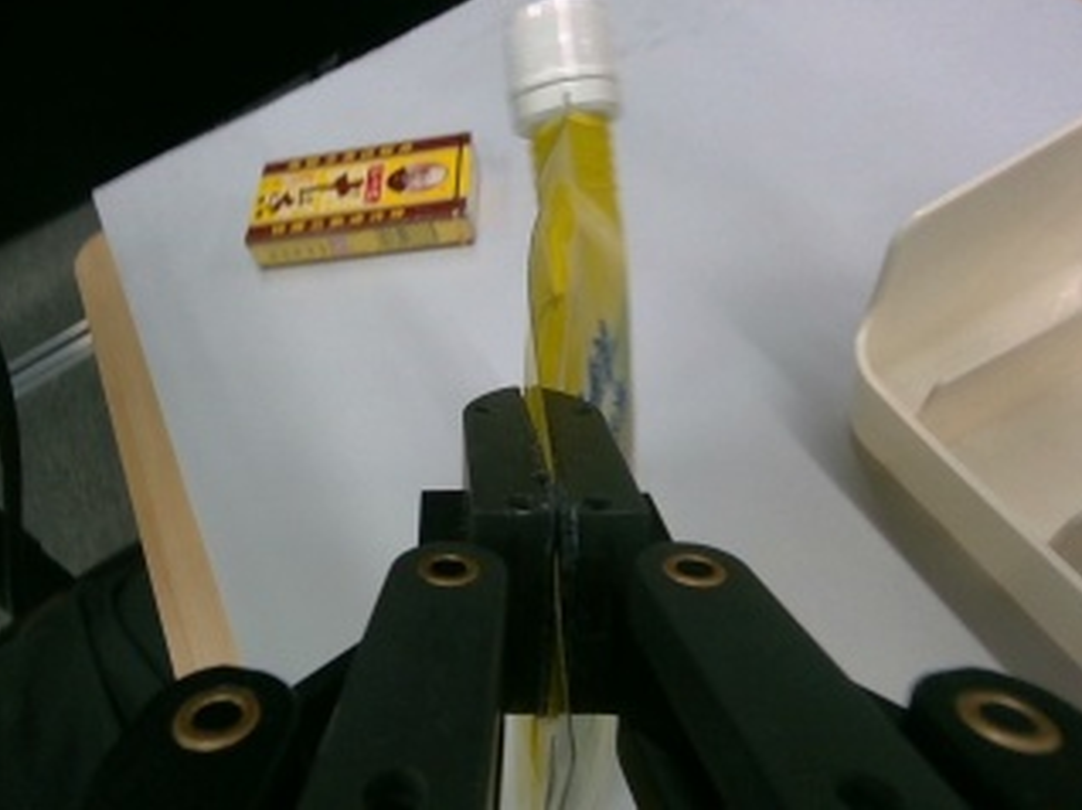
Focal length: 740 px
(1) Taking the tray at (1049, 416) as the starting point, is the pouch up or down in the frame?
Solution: up
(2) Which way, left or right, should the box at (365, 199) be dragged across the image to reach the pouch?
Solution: right
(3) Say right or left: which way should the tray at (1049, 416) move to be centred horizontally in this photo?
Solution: left
